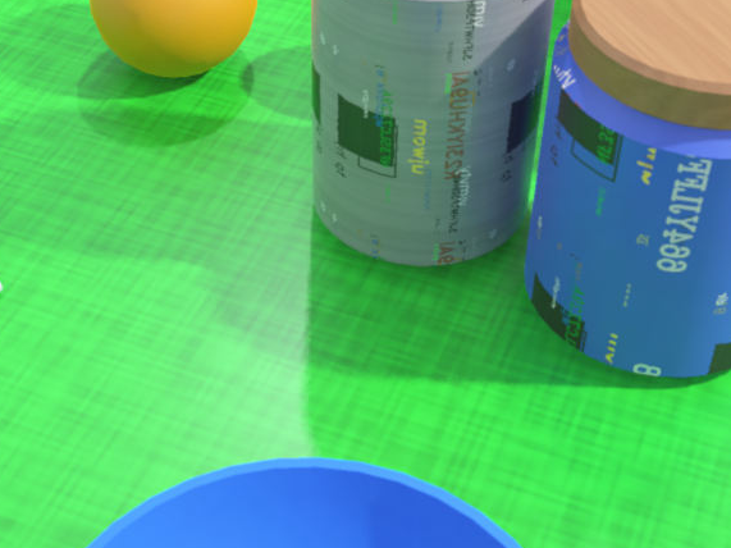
* **front-most of point <346, 284>, the jar at pixel <686, 153>:** jar at pixel <686, 153>
* **distance point <516, 292> to the jar at pixel <686, 153> (mm):** 104
* **depth order point <730, 74> vs point <184, 209> - farther:** point <184, 209>
